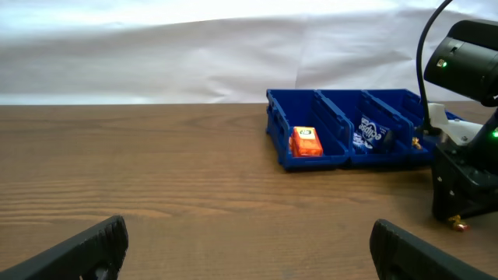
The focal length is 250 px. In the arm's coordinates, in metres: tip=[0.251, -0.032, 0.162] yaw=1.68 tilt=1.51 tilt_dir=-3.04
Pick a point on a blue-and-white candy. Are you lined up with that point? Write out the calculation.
Blue-and-white candy: at (373, 133)
Spot straight below the gripper: below the picture
Offset right in the picture ≈ 0.217 m
Offset up in the picture ≈ 0.341 m
Picture right, in the arm's axes = (cos(yaw), sin(yaw)) = (cos(1.68), sin(1.68)) = (-0.109, 0.994)
Picture up, in the arm's axes = (-sin(yaw), cos(yaw)) = (-0.994, -0.109)
Move = offset right · picture right + offset up · picture up = 0.217 · (-0.109, 0.994) + 0.341 · (-0.994, -0.109) = (-0.363, 0.179) m
Goal = tip + move = (0.251, -0.032) + (-0.363, 0.179) = (-0.112, 0.147) m
Distance to move = √((-0.363)² + 0.179²) = 0.405 m
Lined up (within 0.02 m)? 0.405 ≥ 0.02, so no
